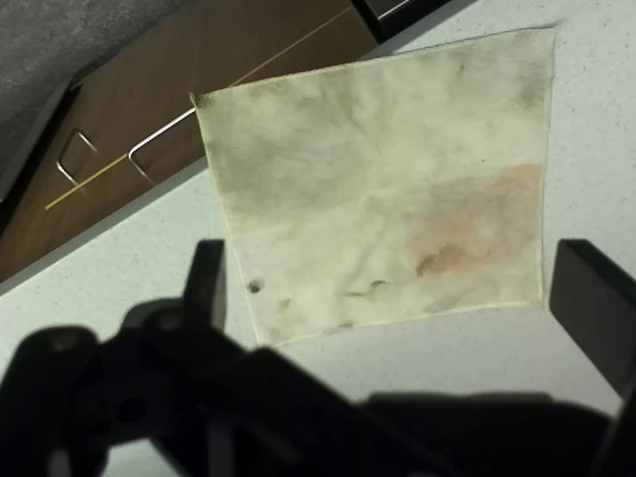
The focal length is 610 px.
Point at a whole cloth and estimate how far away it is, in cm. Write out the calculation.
Position in the image: (383, 172)
Edge pixels: (224, 217), (544, 164)
Apparent size = √((544 − 224)² + (217 − 164)²) = 324 px
Real size ≈ 29.0 cm
Depth = focal length × real size ÷ apparent size = 610 × 29.0 ÷ 324 = 54.6 cm
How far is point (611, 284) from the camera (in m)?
0.13
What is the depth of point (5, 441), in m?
0.09
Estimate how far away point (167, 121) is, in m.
0.72
